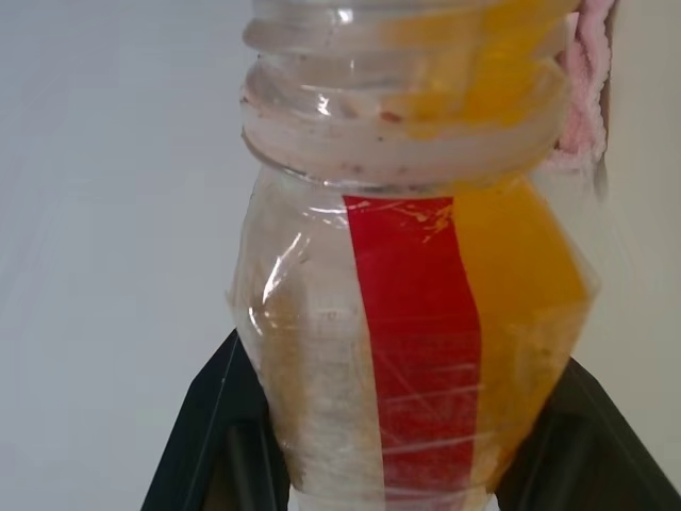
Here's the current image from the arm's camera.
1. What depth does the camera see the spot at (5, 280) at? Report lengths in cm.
53.0 cm
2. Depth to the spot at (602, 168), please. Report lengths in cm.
32.8 cm
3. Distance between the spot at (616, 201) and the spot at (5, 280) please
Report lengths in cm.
67.9 cm
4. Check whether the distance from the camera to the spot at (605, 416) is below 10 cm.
yep
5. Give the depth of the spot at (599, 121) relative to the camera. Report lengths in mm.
319 mm
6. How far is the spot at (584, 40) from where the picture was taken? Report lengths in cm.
32.8 cm
